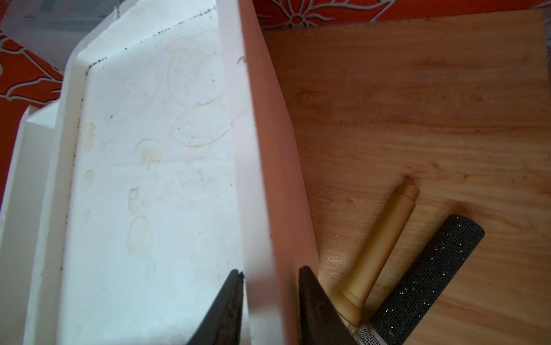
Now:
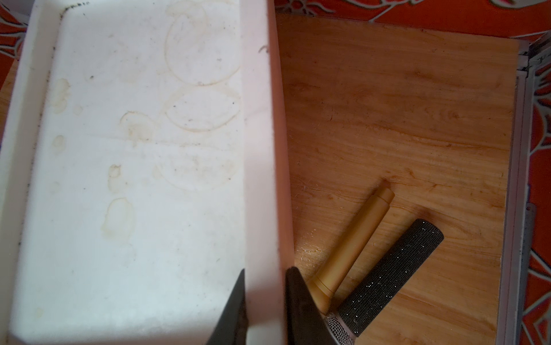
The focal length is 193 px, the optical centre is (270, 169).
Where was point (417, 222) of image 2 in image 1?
[450, 218]
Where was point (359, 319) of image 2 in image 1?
[396, 331]
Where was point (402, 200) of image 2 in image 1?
[430, 196]
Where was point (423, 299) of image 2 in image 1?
[471, 306]
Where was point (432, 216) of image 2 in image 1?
[468, 210]
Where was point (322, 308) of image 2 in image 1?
[351, 318]
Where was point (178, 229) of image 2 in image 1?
[189, 235]
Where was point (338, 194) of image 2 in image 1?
[357, 196]
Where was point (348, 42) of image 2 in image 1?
[351, 44]
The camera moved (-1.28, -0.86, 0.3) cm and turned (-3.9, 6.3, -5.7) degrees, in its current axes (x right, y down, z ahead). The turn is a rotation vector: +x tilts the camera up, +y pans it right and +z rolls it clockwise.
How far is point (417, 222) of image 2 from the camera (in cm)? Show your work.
In image 1: (450, 218)
Lens distortion: small
Corrected for the turn = (450, 218) rotated by (3.9, -6.3, 5.7) degrees = (407, 215)
Shift in x = 407 - 417 = -10 px
Pixels from centre = 407 - 270 = 137 px
Depth = (focal length × move right - pixels from centre × move ahead) / shift = (193 × (-1.28) - 137 × 0.3) / (-10) = (-247.04 - 41.1) / (-10) = -288.14 / (-10) = 28.8 cm
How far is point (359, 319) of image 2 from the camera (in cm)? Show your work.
In image 1: (396, 331)
Lens distortion: small, but non-square pixels can throw off triangulation
Depth by eye ≈ 26.9 cm
